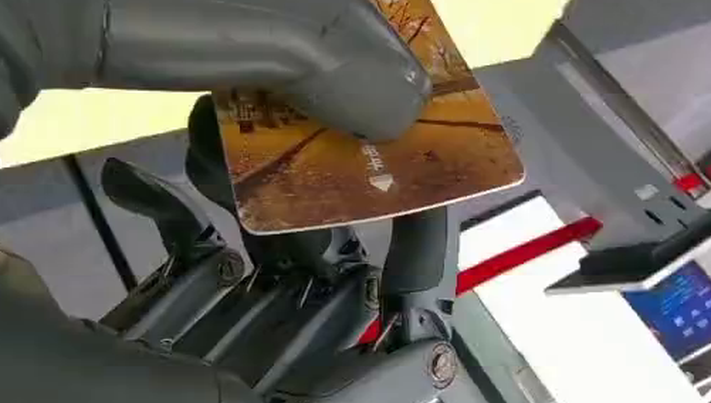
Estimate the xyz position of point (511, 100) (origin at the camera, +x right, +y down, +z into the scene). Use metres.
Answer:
(0.415, -0.268, 1.604)

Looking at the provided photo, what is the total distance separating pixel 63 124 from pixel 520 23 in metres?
0.474

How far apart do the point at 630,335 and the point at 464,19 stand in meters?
3.604

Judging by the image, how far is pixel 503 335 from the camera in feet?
11.486

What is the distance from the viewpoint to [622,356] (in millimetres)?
3544

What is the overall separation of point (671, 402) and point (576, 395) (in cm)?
65.6

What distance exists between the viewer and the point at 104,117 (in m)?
0.454

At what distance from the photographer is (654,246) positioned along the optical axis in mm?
1351

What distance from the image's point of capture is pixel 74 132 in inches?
17.78

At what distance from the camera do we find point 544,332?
351.7 cm

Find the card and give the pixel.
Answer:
(376,146)

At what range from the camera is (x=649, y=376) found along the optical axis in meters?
3.507

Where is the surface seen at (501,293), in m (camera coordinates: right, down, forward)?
(0.889, 0.555, 3.624)

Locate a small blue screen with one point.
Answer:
(689,310)

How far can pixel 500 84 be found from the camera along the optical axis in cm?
163.2
